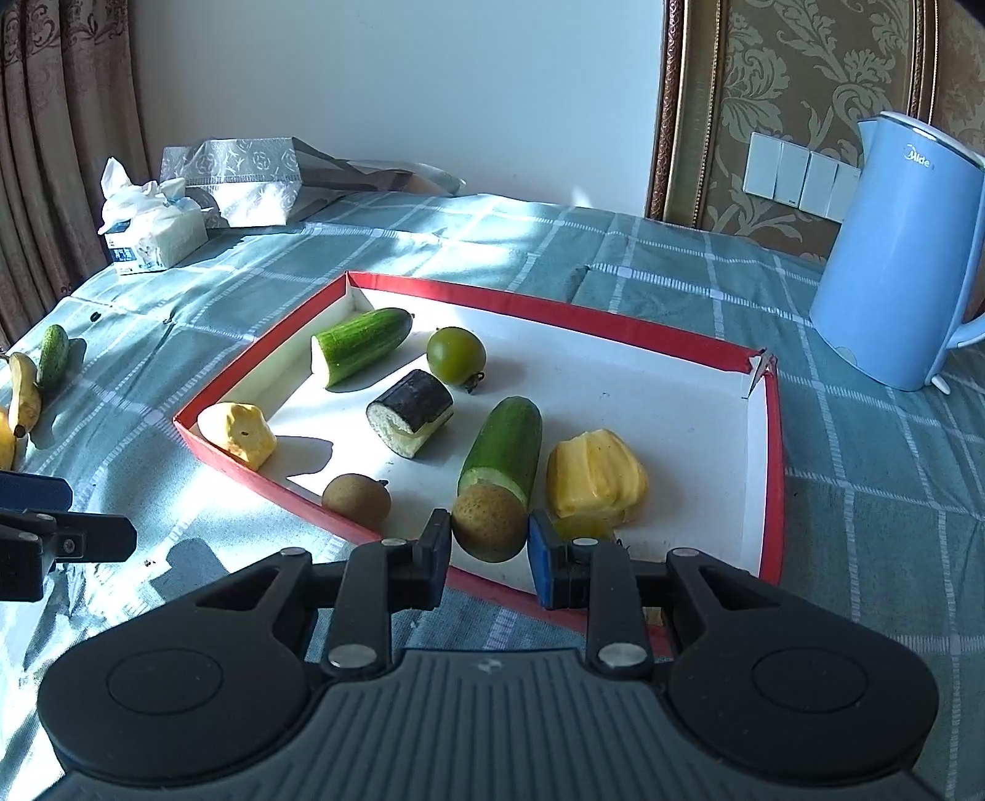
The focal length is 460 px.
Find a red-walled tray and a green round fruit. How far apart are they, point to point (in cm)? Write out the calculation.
Red-walled tray: at (554, 305), depth ≈ 29.8 cm
Green round fruit: at (456, 352), depth ≈ 26.6 cm
Offset in the image plane ≈ 7.2 cm
Depth offset = 29.8 − 26.6 = 3.2 cm
Total distance = √(offset in the image plane² + depth offset²) = √(7.2² + 3.2²) = 7.9 cm
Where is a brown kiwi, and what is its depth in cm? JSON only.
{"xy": [488, 521], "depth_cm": 13.4}
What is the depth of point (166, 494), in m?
0.22
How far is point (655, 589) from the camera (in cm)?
8.4
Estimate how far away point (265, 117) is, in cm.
71.6
